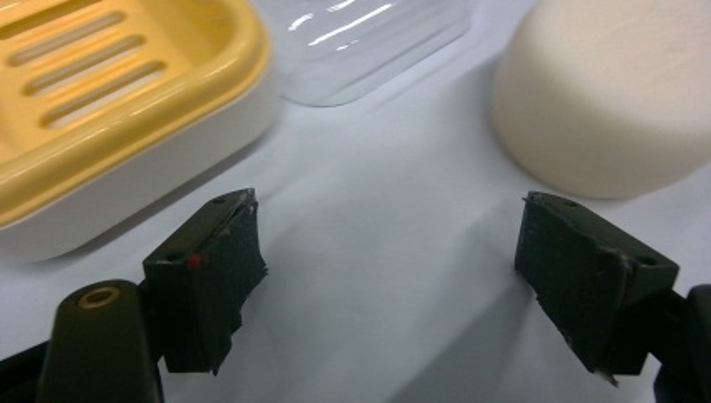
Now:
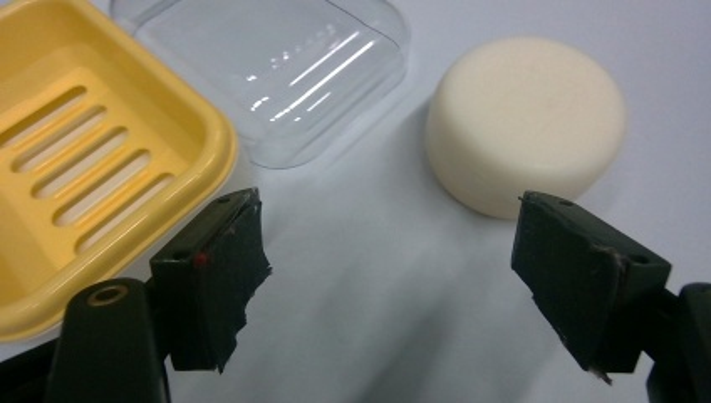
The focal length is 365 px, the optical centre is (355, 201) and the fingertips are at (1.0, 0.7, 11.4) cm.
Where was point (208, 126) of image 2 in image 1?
[236, 24]
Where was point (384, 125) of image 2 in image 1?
[442, 75]
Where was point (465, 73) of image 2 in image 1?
[562, 3]
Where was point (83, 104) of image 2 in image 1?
[101, 7]
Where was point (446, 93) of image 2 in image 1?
[535, 23]
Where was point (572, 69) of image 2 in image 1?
[698, 15]
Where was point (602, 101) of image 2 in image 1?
out of view
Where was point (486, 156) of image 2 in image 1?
[580, 100]
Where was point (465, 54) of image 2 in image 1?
out of view
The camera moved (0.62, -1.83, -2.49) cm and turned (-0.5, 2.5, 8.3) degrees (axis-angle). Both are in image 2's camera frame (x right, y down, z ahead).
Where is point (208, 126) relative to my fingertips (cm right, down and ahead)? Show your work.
In image 1: (236, 24)
Lens distortion: small
Without the rotation = (236, 24) rotated by (0.5, -2.5, -8.3) degrees = (192, 38)
Disparity in y = 38 − 126 = -88 px
Pixels from centre = 38 − 201 = -163 px
Depth = (focal length × move down − pixels from centre × move ahead) ÷ disparity = (365 × (-1.83) − (-163) × (-2.49)) ÷ (-88) = (-667.95 − 405.87) ÷ (-88) = -1073.82 ÷ (-88) = 12.2 cm
Right of the camera = (x − centre x) × depth ÷ focal length = (208 − 355) × 12.2 ÷ 365 = -4.9 cm
Down from the camera = (y − centre y) × depth ÷ focal length = (126 − 201) × 12.2 ÷ 365 = -2.5 cm
From the fingertips = (right, down, depth) − fingertips = (-4.9, -2.5, 12.2) − (1.0, 0.7, 11.4) = (-5.9, -3.2, 0.8) cm
Would closing now pinch that exact spot? no
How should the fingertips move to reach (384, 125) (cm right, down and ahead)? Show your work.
In image 1: (442, 75)
Lens distortion: small
Without the rotation = (442, 75) rotated by (0.5, -2.5, -8.3) degrees = (406, 62)
Disparity in y = 62 − 125 = -63 px
Pixels from centre = 62 − 201 = -139 px
Depth = (focal length × move down − pixels from centre × move ahead) ÷ disparity = (365 × (-1.83) − (-139) × (-2.49)) ÷ (-63) = (-667.95 − 346.11) ÷ (-63) = -1014.06 ÷ (-63) = 16.1 cm
Right of the camera = (x − centre x) × depth ÷ focal length = (384 − 355) × 16.1 ÷ 365 = 1.3 cm
Down from the camera = (y − centre y) × depth ÷ focal length = (125 − 201) × 16.1 ÷ 365 = -3.4 cm
From the fingertips = (right, down, depth) − fingertips = (1.3, -3.4, 16.1) − (1.0, 0.7, 11.4) = (0.3, -4.1, 4.7) cm
Would closing now pinch that exact spot? no
